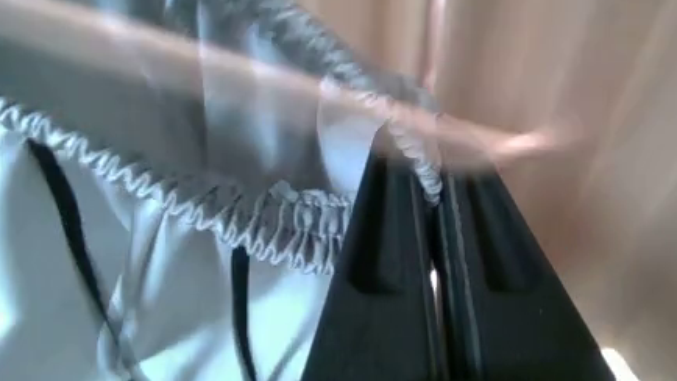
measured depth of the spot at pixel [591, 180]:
726 mm
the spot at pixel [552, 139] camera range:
720 mm
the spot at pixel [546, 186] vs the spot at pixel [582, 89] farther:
the spot at pixel [546, 186]
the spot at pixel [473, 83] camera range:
731 mm
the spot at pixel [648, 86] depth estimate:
577 mm
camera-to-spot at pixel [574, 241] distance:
838 mm
